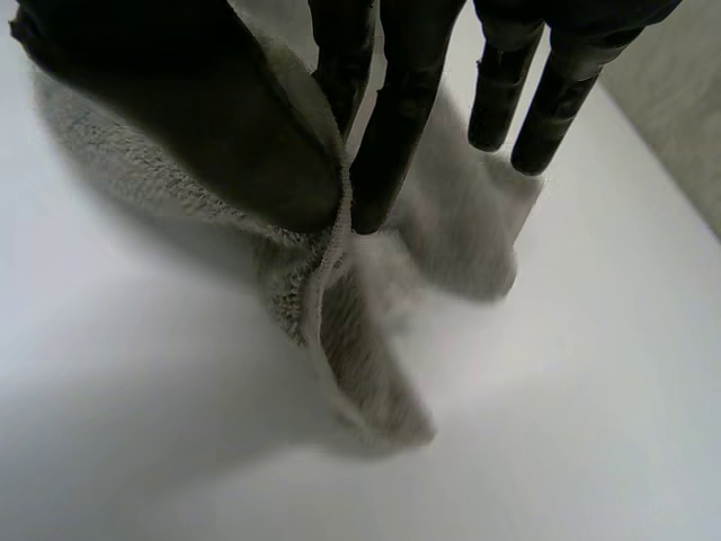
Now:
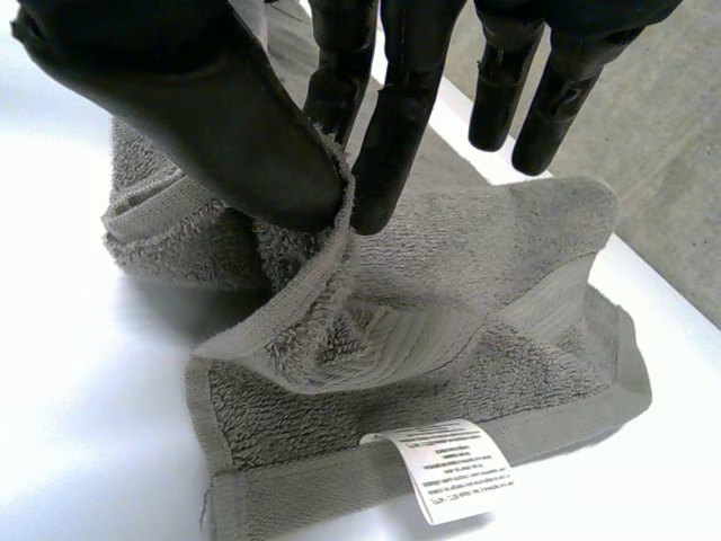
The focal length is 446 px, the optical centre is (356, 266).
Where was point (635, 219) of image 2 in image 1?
[669, 128]
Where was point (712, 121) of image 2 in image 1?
out of view
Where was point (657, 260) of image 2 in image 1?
[680, 174]
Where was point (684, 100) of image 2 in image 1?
out of view
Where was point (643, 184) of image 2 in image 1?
[686, 91]
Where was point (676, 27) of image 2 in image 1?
out of view
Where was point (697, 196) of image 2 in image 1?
out of view
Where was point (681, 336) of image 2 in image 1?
[676, 248]
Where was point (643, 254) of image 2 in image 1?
[668, 166]
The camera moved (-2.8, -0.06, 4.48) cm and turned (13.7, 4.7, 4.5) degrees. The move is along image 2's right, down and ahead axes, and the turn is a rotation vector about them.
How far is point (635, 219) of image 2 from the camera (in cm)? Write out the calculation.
Match in image 1: (669, 128)
Lens distortion: small
Without the rotation = (669, 128) rotated by (-13.7, -4.7, -4.5) degrees = (598, 222)
Parallax in x = 598 - 635 = -37 px
Pixels from centre = 598 - 356 = 242 px
Depth = (focal length * move right - pixels from centre * move ahead) / parallax = (446 * (-2.8) - 242 * 4.48) / (-37) = (-1248.8 - 1084.16) / (-37) = -2332.96 / (-37) = 63.1 cm
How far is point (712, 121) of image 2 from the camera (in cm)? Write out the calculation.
Match in image 1: out of view, so can't triangulate
Depth by eye: about 55.6 cm
